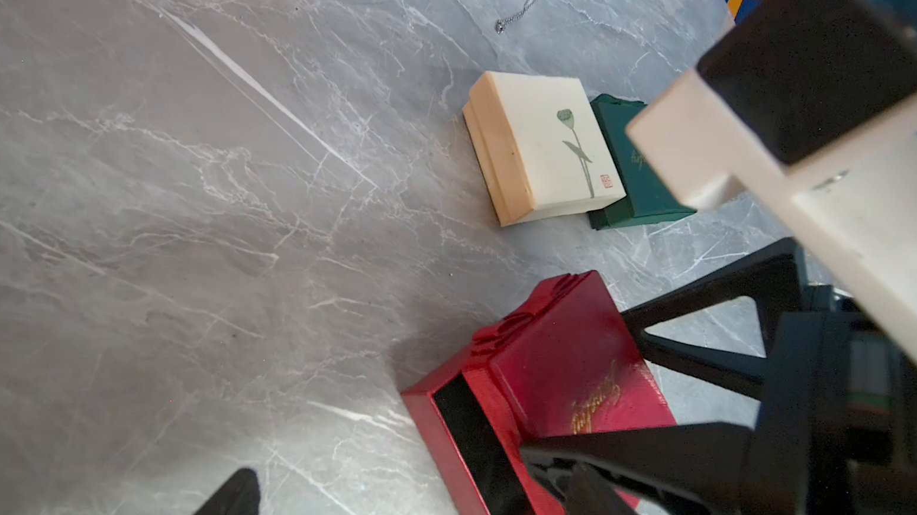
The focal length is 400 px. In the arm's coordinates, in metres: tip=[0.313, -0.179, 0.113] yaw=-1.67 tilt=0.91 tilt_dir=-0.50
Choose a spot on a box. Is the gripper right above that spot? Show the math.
Box: at (475, 467)
Where the gripper would land: (317, 454)
Error right in the picture ≈ 0.071 m
Error up in the picture ≈ -0.007 m
Picture right, in the arm's axes = (cos(yaw), sin(yaw)) = (cos(-1.67), sin(-1.67)) = (-0.099, -0.995)
Picture up, in the arm's axes = (-sin(yaw), cos(yaw)) = (0.995, -0.099)
Move = error right × picture right + error up × picture up = 0.071 × (-0.099, -0.995) + (-0.007) × (0.995, -0.099) = (-0.014, -0.070) m
New position = tip + move = (0.313, -0.179) + (-0.014, -0.070) = (0.299, -0.249) m
Length of the move = √((-0.014)² + (-0.070)²) = 0.071 m
Lined up (within 0.02 m)? 0.071 ≥ 0.02, so no
